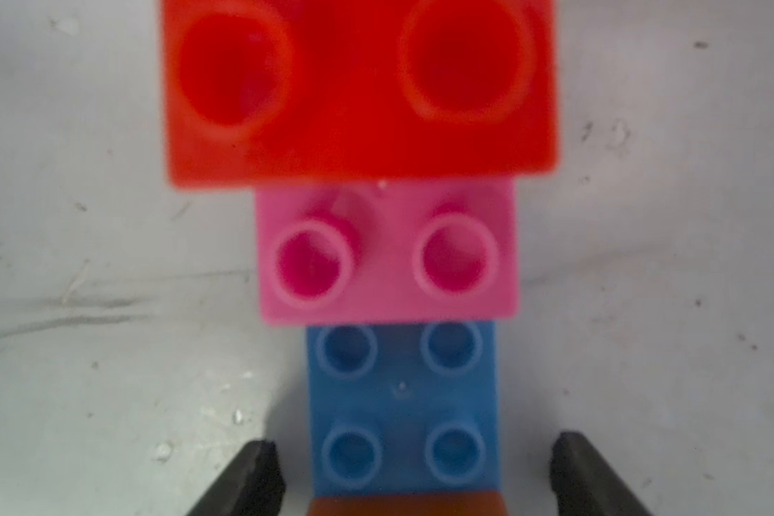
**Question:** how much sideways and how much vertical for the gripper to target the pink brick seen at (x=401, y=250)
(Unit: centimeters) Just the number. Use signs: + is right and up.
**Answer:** -0.1, 5.7

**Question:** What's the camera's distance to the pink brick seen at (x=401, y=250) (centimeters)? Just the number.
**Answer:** 5.6

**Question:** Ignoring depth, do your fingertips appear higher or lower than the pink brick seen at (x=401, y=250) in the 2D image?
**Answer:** lower

